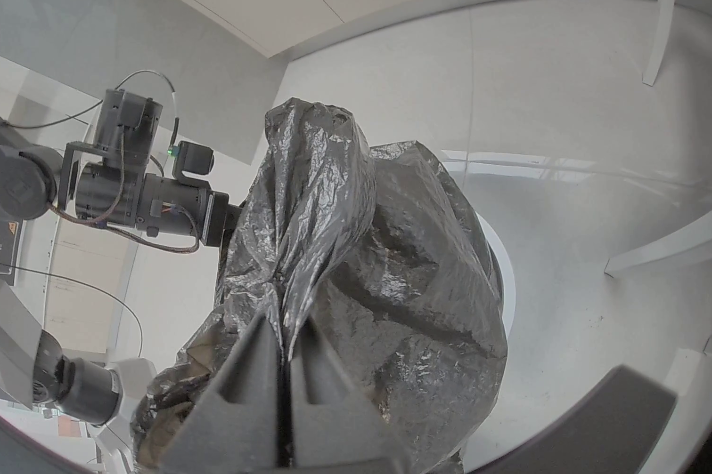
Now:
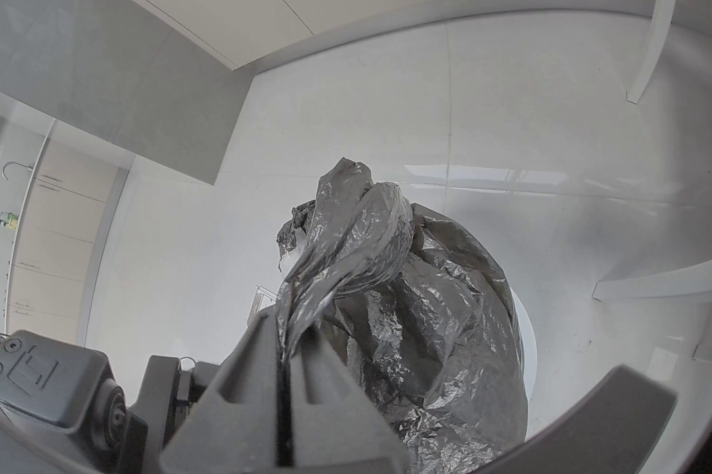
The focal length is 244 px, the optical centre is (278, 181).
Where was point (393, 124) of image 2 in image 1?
[419, 105]
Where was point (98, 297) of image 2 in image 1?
[136, 274]
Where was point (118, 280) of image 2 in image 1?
[156, 257]
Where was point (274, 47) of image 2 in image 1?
[307, 35]
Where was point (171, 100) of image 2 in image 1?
[212, 85]
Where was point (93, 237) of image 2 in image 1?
hidden
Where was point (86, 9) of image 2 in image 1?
[130, 3]
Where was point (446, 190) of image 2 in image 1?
[466, 166]
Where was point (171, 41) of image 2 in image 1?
[210, 31]
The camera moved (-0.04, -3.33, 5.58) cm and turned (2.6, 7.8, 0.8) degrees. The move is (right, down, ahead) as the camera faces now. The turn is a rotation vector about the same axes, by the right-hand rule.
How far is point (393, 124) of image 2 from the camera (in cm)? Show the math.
Match in image 1: (419, 105)
Lens distortion: too large to triangulate
Depth by eye ~ 52.3 cm
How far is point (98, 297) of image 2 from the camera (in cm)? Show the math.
Match in image 1: (136, 274)
Lens distortion: too large to triangulate
Depth by eye ~ 163.8 cm
